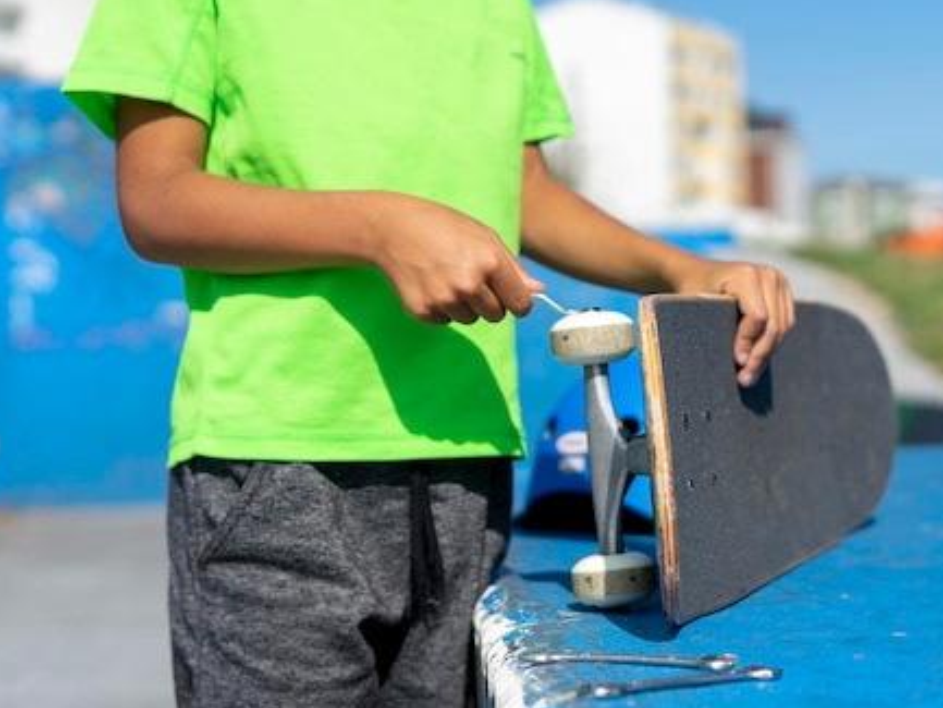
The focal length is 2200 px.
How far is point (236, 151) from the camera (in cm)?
162.7
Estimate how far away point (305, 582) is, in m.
1.576
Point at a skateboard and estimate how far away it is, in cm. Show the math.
Position in the image: (732, 452)
Opposite edges: (576, 574), (872, 343)
Span in the image = sqrt((872 - 576)**2 + (574 - 343)**2) = 375 px
Physical span ~ 28.4 cm
Depth = focal length * physical span / span in the image = 2200 * 28.4 / 375 = 166.6 cm
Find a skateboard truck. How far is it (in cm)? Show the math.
Position in the image: (606, 458)
Opposite edges: (593, 310), (619, 604)
Span in the image = sqrt((619 - 593)**2 + (604 - 310)**2) = 295 px
Physical span ~ 21.1 cm
Depth = focal length * physical span / span in the image = 2200 * 21.1 / 295 = 157.4 cm
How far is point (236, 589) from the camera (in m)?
1.566
